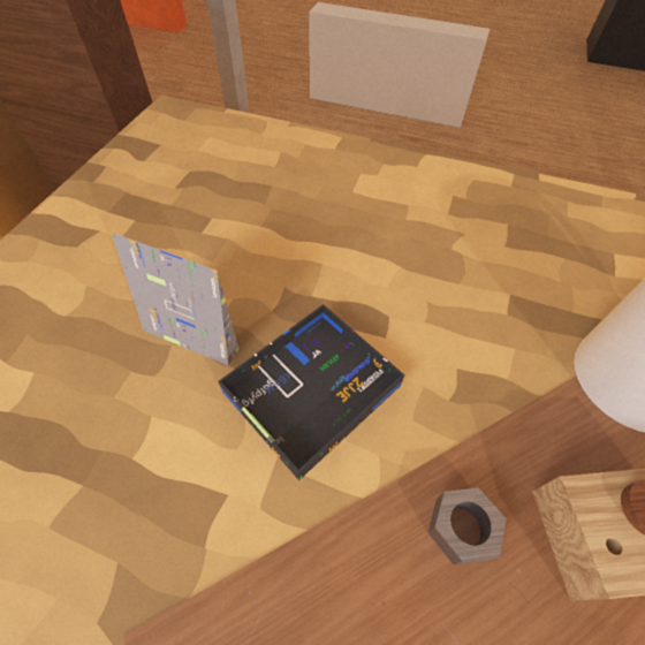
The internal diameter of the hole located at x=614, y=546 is 0.009 m.
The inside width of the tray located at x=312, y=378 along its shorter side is 0.086 m.
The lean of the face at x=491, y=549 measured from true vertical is 90 degrees.
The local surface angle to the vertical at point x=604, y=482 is 90 degrees.
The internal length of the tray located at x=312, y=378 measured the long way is 0.102 m.
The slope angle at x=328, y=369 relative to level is 0 degrees.
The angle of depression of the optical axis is 55 degrees.
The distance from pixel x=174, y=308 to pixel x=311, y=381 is 0.118 m.
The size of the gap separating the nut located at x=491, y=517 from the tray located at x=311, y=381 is 0.071 m.
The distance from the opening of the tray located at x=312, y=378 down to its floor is 0.017 m.
